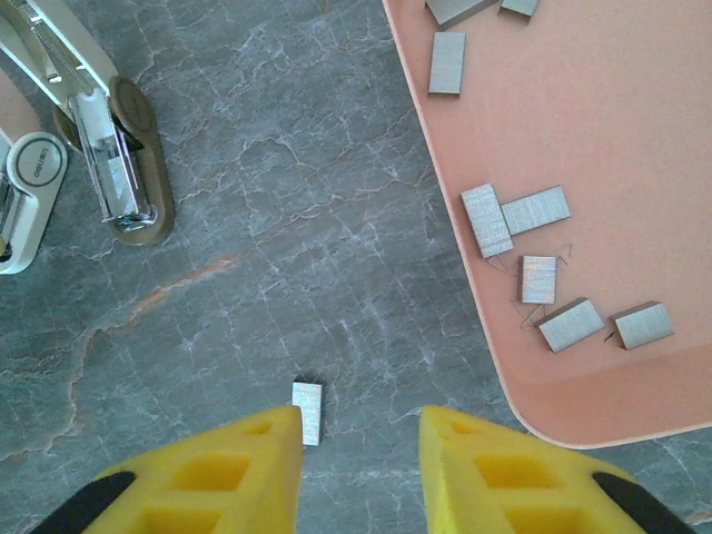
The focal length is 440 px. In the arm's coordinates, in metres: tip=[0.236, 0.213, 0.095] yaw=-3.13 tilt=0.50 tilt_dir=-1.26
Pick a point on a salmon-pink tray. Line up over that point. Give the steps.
Salmon-pink tray: pixel (623, 89)
Spot straight below the gripper: (393, 356)
Error right in the picture ≈ 0.087 m
Error up in the picture ≈ 0.103 m
Picture right, in the arm's axes = (cos(yaw), sin(yaw)) = (cos(-3.13), sin(-3.13)) = (-1.000, -0.012)
Picture up, in the arm's axes = (-sin(yaw), cos(yaw)) = (0.012, -1.000)
Move = error right * picture right + error up * picture up = 0.087 * (-1.000, -0.012) + 0.103 * (0.012, -1.000) = (-0.086, -0.104) m
Goal = tip + move = (0.236, 0.213) + (-0.086, -0.104) = (0.150, 0.109) m
Distance to move = sqrt((-0.086)^2 + (-0.104)^2) = 0.135 m
Lined up before moving (within 0.02 m)? 0.135 >= 0.02, so no
